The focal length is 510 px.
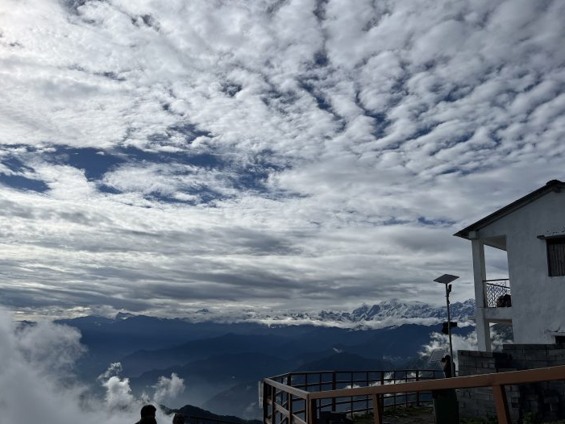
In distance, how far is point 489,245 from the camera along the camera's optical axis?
24.9 m

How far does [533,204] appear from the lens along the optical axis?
68.5 ft

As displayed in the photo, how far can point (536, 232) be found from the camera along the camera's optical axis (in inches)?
814

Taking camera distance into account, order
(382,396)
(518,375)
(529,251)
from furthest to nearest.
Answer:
(529,251) > (382,396) > (518,375)

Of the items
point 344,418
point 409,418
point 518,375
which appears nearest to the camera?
point 518,375

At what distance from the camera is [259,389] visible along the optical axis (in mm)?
10735

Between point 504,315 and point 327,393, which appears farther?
point 504,315

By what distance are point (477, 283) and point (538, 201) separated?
4.35m

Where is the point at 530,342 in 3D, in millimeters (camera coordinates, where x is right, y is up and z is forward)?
(9808, -5145, 20202)

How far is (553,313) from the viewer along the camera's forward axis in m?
19.6

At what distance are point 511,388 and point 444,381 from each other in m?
12.7

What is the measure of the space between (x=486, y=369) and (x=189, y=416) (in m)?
10.9

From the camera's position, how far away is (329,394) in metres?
6.31

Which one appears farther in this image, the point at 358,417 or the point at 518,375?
the point at 358,417

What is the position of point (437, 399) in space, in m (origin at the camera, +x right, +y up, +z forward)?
(2.94, -3.57, 9.70)

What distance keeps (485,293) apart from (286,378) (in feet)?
44.2

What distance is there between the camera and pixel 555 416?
1485 cm

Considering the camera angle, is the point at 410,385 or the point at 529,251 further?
the point at 529,251

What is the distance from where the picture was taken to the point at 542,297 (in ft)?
65.5

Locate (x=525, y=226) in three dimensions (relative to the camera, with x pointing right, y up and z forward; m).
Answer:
(9.98, -0.61, 21.03)

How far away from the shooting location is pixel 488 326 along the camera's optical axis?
22669 millimetres

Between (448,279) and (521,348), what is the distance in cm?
326

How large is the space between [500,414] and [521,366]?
15093 mm
